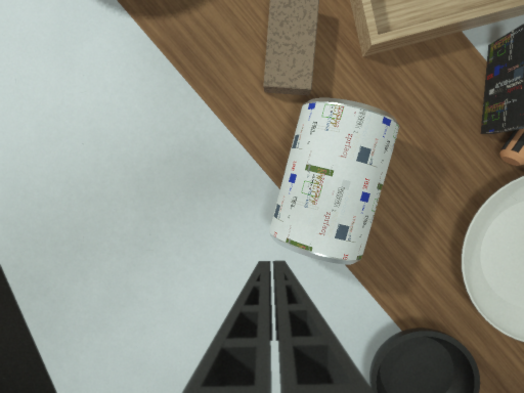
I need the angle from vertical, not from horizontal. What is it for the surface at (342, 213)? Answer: About 79 deg
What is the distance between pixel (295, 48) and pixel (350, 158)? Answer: About 109mm
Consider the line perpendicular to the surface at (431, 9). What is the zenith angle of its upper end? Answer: About 0 deg
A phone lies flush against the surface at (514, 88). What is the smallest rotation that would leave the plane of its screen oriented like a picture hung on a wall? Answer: About 0 deg
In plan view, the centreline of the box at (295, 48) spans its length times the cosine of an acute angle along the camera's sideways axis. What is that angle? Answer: About 86 deg
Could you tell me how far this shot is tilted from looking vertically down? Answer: About 5 deg
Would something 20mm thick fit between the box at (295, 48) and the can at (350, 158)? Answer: No
